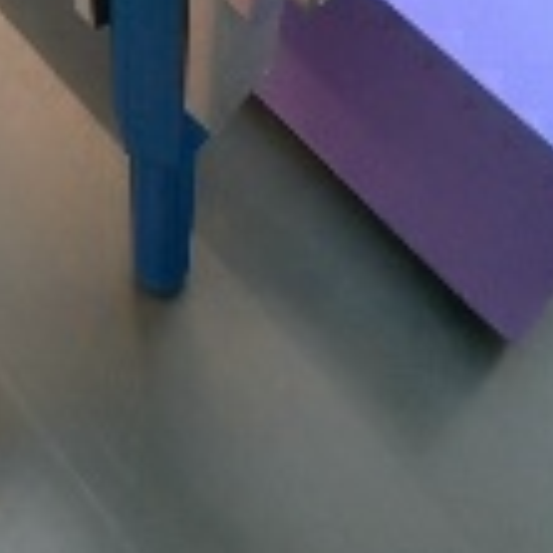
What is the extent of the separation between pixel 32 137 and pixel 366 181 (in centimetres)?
9.1

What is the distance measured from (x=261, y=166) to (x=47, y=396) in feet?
0.254

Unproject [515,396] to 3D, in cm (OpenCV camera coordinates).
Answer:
(5.9, 2.2, 21.1)

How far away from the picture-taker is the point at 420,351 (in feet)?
0.688

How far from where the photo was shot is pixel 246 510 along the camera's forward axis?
18.4 cm

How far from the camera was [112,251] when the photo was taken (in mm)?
201

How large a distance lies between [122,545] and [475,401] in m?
0.092

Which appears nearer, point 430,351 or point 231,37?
point 231,37

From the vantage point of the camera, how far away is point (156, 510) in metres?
0.179

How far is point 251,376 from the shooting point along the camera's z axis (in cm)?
19.7

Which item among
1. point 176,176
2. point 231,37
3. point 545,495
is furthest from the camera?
point 545,495

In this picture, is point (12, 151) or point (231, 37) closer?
point (231, 37)

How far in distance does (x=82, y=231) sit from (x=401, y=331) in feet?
0.279

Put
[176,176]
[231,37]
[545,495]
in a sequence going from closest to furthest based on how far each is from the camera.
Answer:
1. [231,37]
2. [176,176]
3. [545,495]

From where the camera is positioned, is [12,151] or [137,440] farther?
[12,151]

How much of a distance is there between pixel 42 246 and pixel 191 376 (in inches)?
1.84

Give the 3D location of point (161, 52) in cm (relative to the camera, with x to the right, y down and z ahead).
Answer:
(-2.1, -3.1, 14.2)

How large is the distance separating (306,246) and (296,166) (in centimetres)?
1.9

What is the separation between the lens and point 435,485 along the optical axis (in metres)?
0.197

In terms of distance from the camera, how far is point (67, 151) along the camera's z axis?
0.687 ft

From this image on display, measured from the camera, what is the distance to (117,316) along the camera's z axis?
19.5cm

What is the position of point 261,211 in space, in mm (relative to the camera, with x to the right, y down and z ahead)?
(-4, -13, 215)

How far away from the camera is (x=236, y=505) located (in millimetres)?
184
